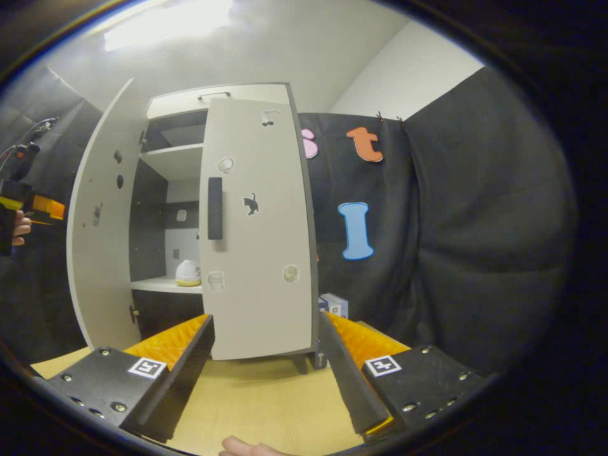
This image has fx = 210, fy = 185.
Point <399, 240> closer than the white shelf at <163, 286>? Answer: no
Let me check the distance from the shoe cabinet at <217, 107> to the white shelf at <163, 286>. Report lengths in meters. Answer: 0.577 m
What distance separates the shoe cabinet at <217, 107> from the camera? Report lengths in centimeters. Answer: 44.5 cm
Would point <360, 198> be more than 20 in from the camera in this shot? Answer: yes
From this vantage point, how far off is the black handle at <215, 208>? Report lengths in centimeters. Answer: 39.2 cm
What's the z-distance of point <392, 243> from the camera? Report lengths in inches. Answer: 39.7 in
